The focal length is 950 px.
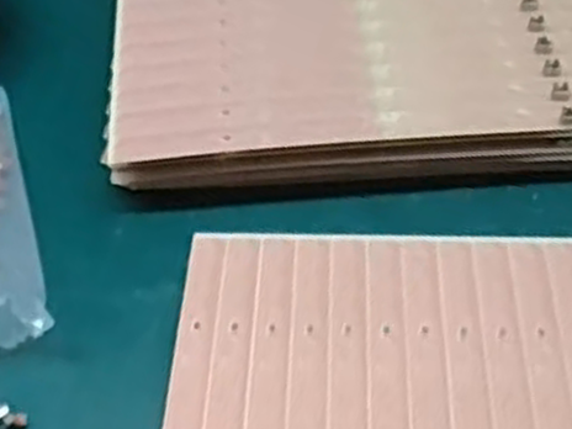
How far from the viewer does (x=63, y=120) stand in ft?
1.759

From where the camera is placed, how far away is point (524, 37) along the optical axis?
1.646ft

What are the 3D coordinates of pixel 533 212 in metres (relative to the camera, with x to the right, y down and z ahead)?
(0.124, -0.001, 0.476)

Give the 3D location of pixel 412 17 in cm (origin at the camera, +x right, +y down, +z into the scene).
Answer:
(6.9, -10.7, 51.6)

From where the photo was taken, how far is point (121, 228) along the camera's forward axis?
480mm

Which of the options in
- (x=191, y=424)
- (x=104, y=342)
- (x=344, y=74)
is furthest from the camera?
(x=344, y=74)

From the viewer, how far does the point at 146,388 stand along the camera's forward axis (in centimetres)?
42.8

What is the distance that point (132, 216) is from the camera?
1.592 feet

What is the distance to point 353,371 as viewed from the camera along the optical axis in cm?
41.5

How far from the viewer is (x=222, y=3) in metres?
0.524

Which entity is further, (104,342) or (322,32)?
(322,32)

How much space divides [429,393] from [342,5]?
0.228 metres

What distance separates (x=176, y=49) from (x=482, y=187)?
0.175m

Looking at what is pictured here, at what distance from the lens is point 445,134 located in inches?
18.30

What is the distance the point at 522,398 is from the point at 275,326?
0.112m

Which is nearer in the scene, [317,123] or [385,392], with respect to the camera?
[385,392]

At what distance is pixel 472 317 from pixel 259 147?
0.428 feet

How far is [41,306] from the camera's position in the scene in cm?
43.7

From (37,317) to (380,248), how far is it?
16.4cm

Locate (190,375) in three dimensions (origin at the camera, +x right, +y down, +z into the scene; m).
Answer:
(-0.042, 0.070, 0.416)

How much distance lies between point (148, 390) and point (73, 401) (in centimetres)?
3.3

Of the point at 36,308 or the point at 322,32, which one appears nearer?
the point at 36,308

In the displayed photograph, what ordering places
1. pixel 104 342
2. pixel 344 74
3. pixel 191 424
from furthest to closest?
1. pixel 344 74
2. pixel 104 342
3. pixel 191 424
